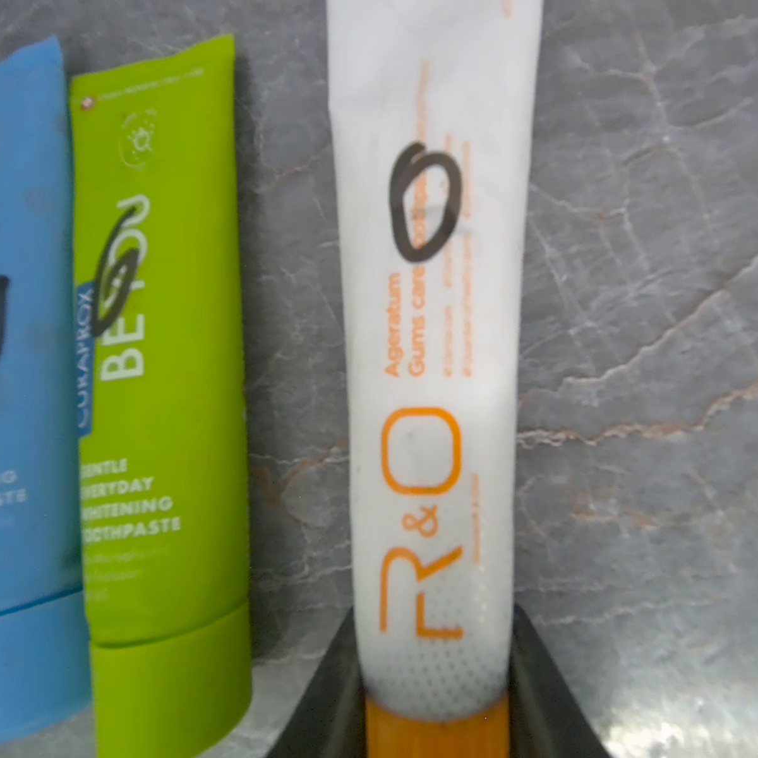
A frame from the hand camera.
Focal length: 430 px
Tell me the sideways offset of the lime-green tube at (154, 143) relative to the end effector.
(A) right: 6.6 cm
(B) left: 6.6 cm
=> B
Do you know how far the fingertips are from the white tube at (432, 64)?
(A) 20.3 cm
(B) 10.6 cm
(C) 38.9 cm
(D) 5.6 cm
=> B
Tell me the along-axis distance from the gripper's tips to the lime-green tube at (154, 143).
(A) 9.0 cm
(B) 2.9 cm
(C) 5.1 cm
(D) 1.7 cm
=> C
you need to point at the lime-green tube at (154, 143) - up or down in your camera picture?
(A) up
(B) down
=> A
